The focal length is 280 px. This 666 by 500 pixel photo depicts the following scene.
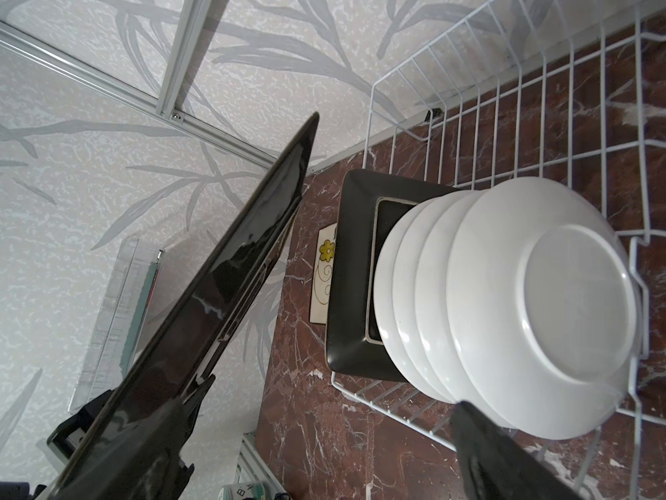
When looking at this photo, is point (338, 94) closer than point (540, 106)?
No

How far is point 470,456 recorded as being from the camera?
8.4 cm

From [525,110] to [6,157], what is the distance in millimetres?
892

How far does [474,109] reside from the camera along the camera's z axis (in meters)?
0.452

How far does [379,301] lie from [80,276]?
2.148ft

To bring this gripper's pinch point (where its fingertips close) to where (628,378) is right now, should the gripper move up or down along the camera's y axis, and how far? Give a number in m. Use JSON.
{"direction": "down", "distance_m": 0.036}

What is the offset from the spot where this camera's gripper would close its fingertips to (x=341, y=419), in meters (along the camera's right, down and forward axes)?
(0.022, 0.239, 0.421)

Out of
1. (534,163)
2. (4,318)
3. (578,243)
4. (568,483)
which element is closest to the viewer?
(578,243)

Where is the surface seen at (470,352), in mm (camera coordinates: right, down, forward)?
(99, 69, 210)

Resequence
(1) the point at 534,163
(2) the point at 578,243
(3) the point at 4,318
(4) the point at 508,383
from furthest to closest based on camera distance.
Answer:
(3) the point at 4,318, (1) the point at 534,163, (2) the point at 578,243, (4) the point at 508,383

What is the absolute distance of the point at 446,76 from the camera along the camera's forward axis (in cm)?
47.4

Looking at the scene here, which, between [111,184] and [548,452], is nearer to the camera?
[548,452]

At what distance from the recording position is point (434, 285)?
0.760 ft

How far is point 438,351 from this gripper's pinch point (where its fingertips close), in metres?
0.166

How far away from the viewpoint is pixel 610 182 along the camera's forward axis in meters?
0.311

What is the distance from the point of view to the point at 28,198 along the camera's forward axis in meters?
0.517

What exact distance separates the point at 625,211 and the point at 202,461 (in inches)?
36.56

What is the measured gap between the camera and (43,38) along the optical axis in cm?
50.6

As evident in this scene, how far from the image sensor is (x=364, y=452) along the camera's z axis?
1.516 ft

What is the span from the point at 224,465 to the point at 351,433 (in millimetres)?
481

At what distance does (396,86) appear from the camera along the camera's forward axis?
0.515m

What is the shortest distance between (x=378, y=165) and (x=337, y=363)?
43.4 centimetres

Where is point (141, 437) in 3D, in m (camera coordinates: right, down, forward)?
(-0.051, 0.047, 0.071)

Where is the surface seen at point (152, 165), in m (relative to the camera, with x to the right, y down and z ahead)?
(-0.441, -0.192, 0.656)

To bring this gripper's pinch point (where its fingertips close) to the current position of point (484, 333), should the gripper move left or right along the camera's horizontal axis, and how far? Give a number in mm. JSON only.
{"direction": "right", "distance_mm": 114}

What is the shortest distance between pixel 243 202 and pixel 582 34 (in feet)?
2.361

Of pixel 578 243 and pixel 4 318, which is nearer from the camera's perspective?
pixel 578 243
